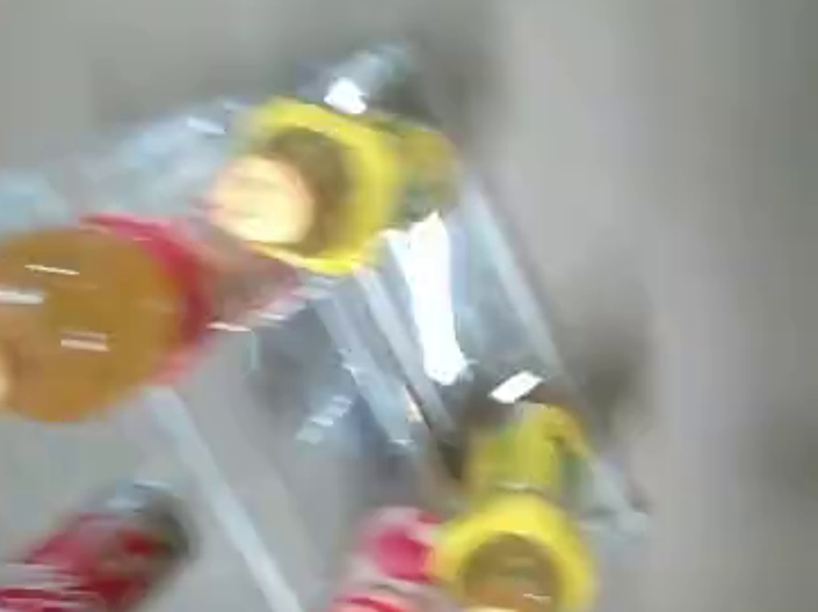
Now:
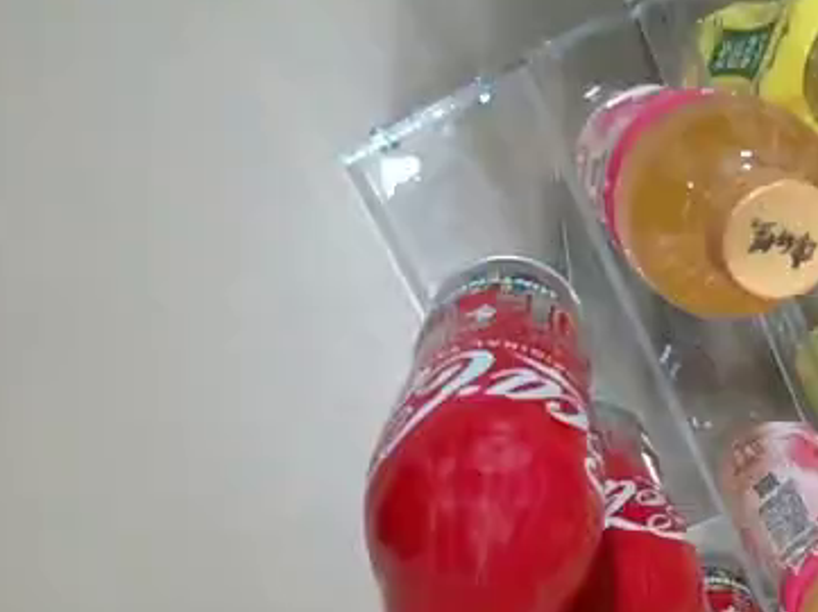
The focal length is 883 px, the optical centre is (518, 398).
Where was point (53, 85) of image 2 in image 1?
out of view
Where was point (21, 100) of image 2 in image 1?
out of view
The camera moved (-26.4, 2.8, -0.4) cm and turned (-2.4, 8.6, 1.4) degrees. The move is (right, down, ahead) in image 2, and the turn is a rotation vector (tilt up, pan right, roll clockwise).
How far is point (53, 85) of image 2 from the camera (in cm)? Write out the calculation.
In image 1: out of view, so can't triangulate
Depth ≈ 47.1 cm
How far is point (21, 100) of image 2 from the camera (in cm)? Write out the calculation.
In image 1: out of view, so can't triangulate
Depth ≈ 47.4 cm
